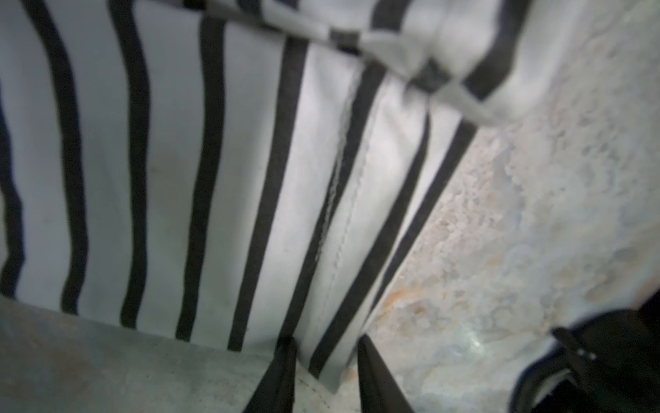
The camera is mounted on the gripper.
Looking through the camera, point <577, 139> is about 6.7 cm away.
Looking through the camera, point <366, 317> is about 8.1 cm away.
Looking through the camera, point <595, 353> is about 8.7 cm away.
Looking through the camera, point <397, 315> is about 9.1 cm away.
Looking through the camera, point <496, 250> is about 8.0 cm away.
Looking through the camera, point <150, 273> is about 7.7 cm away.
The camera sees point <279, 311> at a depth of 8.2 cm.
